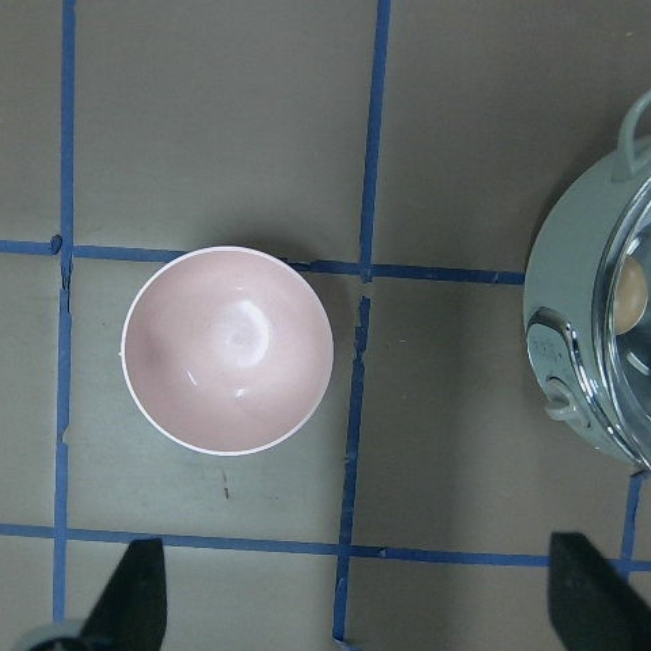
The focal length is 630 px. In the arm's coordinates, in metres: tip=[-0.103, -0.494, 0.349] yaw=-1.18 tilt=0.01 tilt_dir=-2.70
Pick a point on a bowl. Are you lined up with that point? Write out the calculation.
Bowl: at (225, 353)
Going straight down, the gripper lands at: (320, 357)
Error right in the image: about -0.076 m
Error up in the image: about -0.002 m
Image right, in the arm's axes = (cos(yaw), sin(yaw)) = (cos(-1.18), sin(-1.18)) = (0.381, -0.925)
Image up, in the arm's axes = (-sin(yaw), cos(yaw)) = (0.925, 0.381)
Move = error right * image right + error up * image up = -0.076 * (0.381, -0.925) + (-0.002) * (0.925, 0.381) = (-0.031, 0.070) m
New position = tip + move = (-0.103, -0.494) + (-0.031, 0.070) = (-0.134, -0.424) m
Length of the move = sqrt((-0.031)^2 + 0.070^2) = 0.077 m
Lined up (within 0.02 m)? 0.077 >= 0.02, so no
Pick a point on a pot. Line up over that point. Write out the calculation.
Pot: at (629, 294)
Going straight down, the gripper lands at: (320, 357)
Error right in the image: about 0.212 m
Error up in the image: about 0.047 m
Image right, in the arm's axes = (cos(yaw), sin(yaw)) = (cos(-1.18), sin(-1.18)) = (0.381, -0.925)
Image up, in the arm's axes = (-sin(yaw), cos(yaw)) = (0.925, 0.381)
Move = error right * image right + error up * image up = 0.212 * (0.381, -0.925) + 0.047 * (0.925, 0.381) = (0.124, -0.178) m
New position = tip + move = (-0.103, -0.494) + (0.124, -0.178) = (0.021, -0.672) m
Length of the move = sqrt(0.124^2 + (-0.178)^2) = 0.217 m
Lined up already (within 0.02 m)? 0.217 >= 0.02, so no
